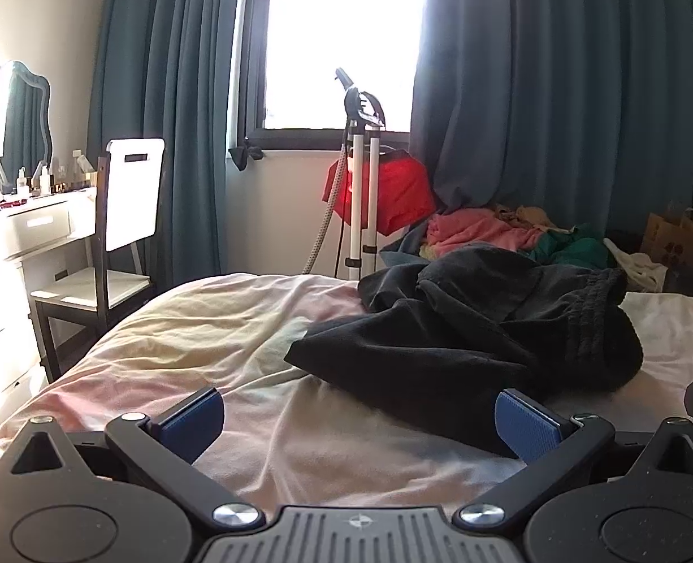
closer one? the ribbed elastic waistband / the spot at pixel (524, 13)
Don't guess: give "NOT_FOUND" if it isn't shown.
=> the ribbed elastic waistband
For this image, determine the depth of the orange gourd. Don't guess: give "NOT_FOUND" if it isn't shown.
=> NOT_FOUND
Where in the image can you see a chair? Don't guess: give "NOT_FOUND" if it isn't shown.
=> (125, 237)
